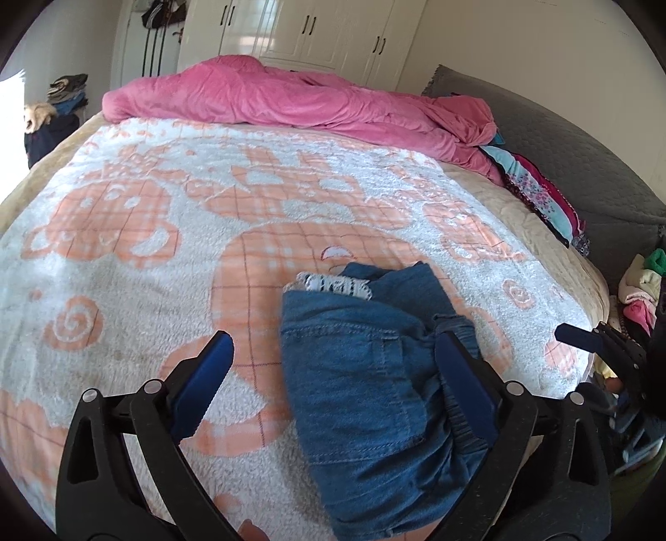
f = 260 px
**how about the spot at pixel column 378, row 67, is it farther than 200 inches from the camera
(Y/N)**
N.

**Give me the range from the camera to the spot at pixel column 325, row 444.**
4.6 inches.

**How far from the camera would you say the spot at pixel column 170, row 245 is?**
8.9 inches.

**Which is nearest the camera out of the spot at pixel column 284, row 131 and the spot at pixel column 219, row 227?**
The spot at pixel column 219, row 227.

**the depth at the spot at pixel column 153, row 175?**
12.0 inches.

**I'd like the distance from the camera to the spot at pixel column 525, row 282.**
14.2 inches.

